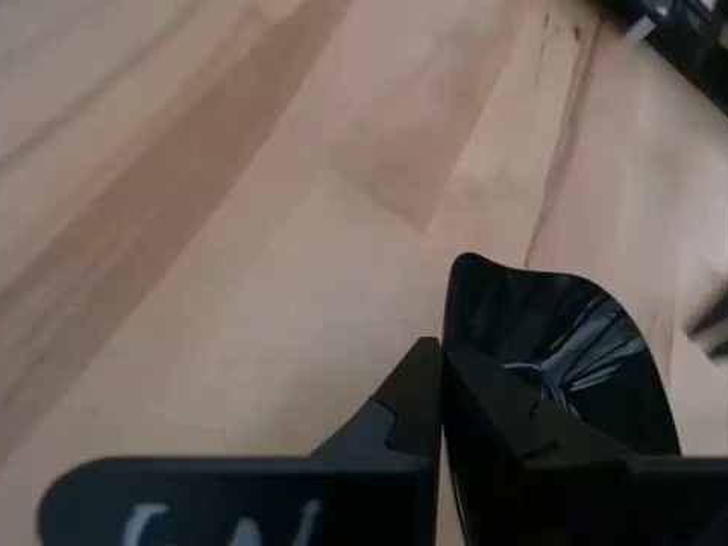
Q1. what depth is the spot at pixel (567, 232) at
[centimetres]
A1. approx. 23cm

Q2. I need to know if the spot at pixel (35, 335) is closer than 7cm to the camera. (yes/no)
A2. no

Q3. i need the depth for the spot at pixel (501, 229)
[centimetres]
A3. approx. 21cm

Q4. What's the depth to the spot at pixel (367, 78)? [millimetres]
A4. approx. 209mm

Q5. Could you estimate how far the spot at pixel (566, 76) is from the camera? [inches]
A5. approx. 11in

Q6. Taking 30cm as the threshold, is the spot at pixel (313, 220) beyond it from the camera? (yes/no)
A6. no

